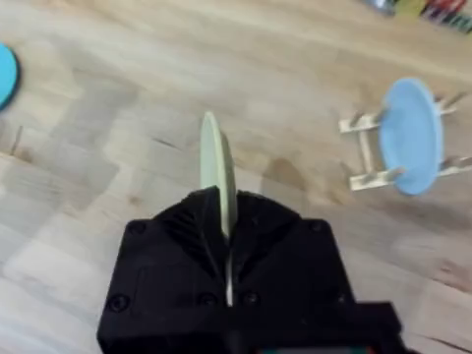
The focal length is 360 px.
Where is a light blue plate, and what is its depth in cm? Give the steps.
Location: (411, 128)
Edges: (411, 79), (411, 194)
Apparent size = 194 − 79 = 115 px
Real size ≈ 11.2 cm
Depth = focal length × real size / apparent size = 360 × 11.2 / 115 = 35.1 cm
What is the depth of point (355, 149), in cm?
42.9
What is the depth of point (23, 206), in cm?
49.7
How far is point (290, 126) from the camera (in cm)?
44.7
